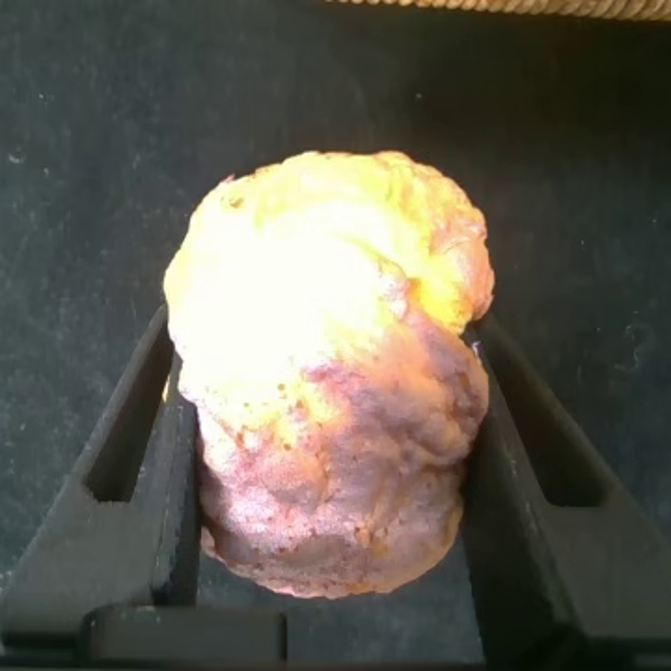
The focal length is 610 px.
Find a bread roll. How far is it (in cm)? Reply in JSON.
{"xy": [328, 373], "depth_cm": 8.1}
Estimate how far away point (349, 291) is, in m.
0.082
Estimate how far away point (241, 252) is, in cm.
8.8
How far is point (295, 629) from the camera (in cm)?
14.0
